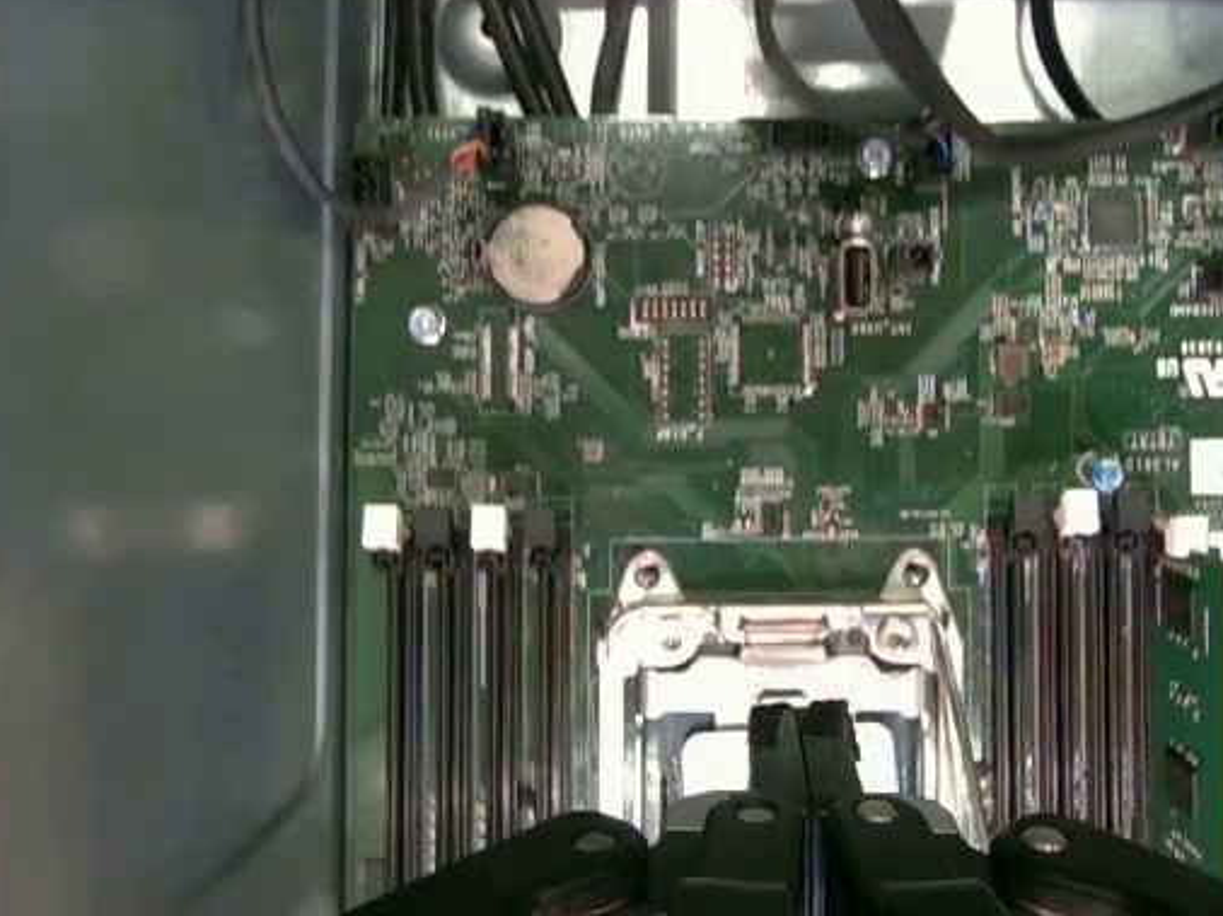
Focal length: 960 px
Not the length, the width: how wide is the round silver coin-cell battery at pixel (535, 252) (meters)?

0.022 m

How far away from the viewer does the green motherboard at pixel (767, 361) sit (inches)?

8.1 in

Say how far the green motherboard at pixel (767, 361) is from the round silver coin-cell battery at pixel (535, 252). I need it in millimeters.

54 mm

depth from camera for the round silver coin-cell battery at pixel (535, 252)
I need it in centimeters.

19.8 cm

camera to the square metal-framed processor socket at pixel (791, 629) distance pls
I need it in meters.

0.197 m

